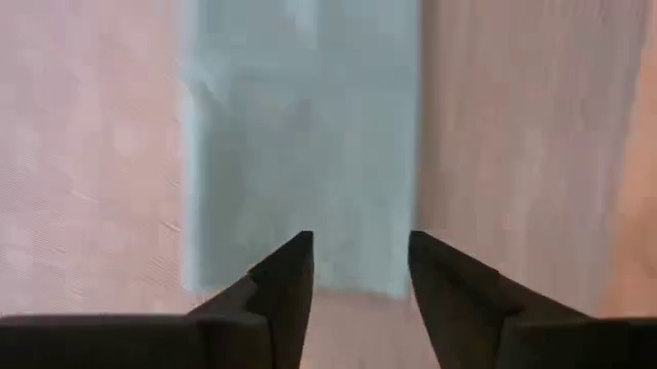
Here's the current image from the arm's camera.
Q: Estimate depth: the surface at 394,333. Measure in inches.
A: That's 7.6 in.
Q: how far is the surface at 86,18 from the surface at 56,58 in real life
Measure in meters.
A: Looks like 0.028 m.
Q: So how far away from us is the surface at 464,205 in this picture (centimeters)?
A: The surface at 464,205 sits about 19.1 cm away.
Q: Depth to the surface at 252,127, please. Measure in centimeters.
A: Depth: 18.7 cm.
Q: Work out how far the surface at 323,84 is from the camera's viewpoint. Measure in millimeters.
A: Its depth is about 187 mm.
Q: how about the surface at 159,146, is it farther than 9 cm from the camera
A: yes
